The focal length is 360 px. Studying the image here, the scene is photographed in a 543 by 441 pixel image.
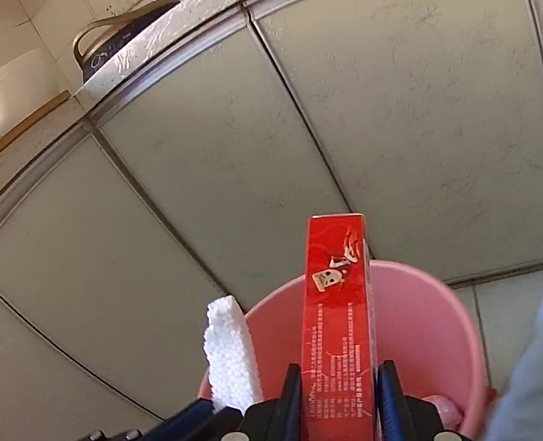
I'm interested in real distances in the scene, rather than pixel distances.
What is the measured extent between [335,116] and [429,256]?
352 millimetres

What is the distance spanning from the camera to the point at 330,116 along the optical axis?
558mm

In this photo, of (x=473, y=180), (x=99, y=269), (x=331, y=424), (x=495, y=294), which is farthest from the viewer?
(x=495, y=294)

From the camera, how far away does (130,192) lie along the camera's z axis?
0.716 meters

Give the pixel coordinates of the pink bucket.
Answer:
(420, 327)

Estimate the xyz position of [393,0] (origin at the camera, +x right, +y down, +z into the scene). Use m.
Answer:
(0.150, -0.317, 0.420)

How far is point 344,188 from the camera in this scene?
2.089 ft

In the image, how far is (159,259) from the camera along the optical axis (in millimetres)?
741

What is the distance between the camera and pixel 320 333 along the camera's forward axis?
0.392 feet

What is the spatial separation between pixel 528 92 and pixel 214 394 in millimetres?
577

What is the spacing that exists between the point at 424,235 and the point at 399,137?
21.7 cm

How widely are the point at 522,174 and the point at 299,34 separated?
44.1cm

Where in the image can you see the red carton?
(335,327)

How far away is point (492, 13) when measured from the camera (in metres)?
0.383

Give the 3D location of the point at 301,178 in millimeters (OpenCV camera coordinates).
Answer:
(53, -75, 645)

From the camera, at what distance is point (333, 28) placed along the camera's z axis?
469mm

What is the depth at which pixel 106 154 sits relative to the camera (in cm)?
68.0

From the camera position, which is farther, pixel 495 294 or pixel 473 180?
pixel 495 294

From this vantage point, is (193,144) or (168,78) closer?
(168,78)
